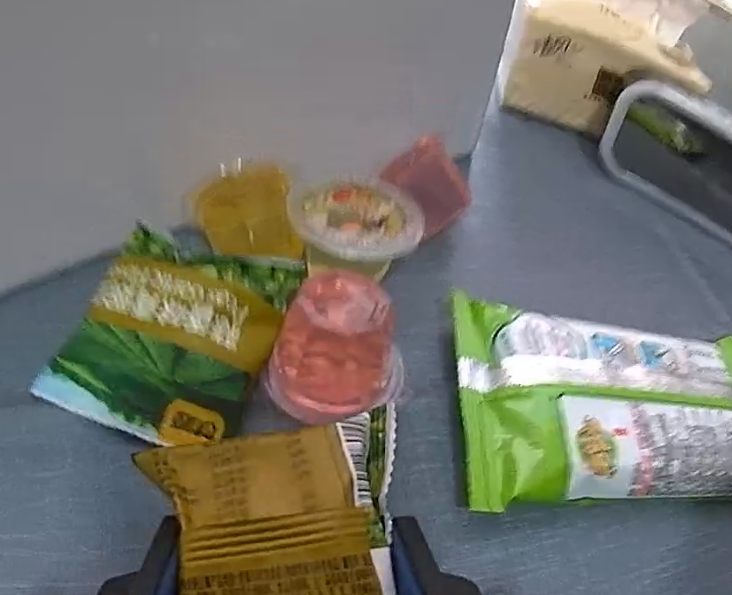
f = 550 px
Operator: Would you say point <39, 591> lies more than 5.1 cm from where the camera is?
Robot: yep
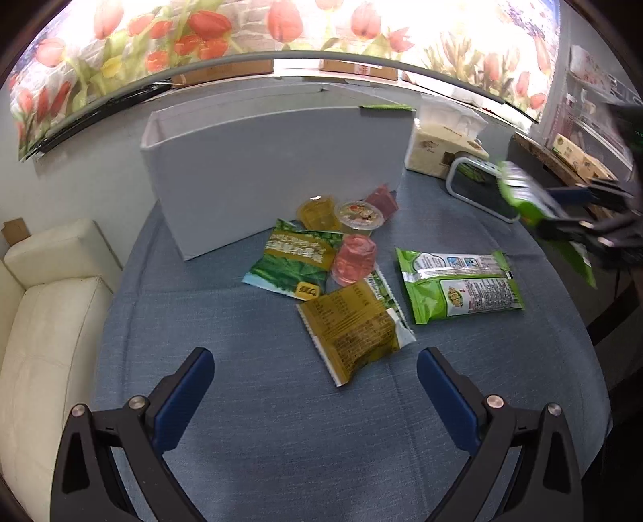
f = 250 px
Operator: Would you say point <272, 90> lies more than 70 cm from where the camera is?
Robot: nope
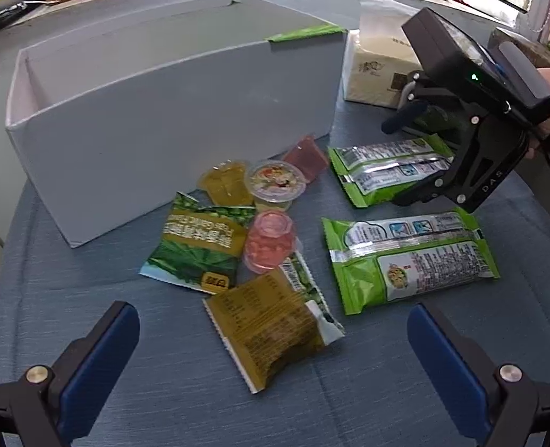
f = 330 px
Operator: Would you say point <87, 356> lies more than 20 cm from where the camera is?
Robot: nope
